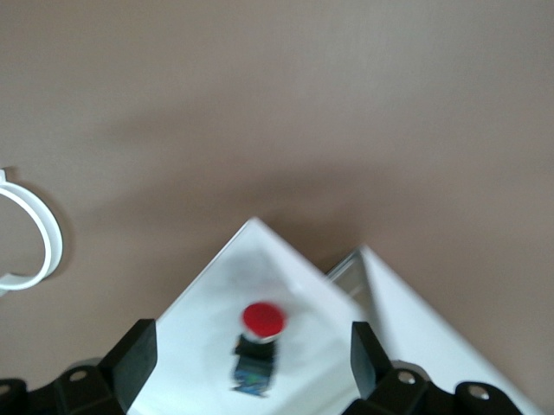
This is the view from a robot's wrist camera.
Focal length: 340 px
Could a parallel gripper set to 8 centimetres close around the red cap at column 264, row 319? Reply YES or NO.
YES
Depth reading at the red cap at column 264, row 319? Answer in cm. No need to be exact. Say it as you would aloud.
Twenty-nine centimetres
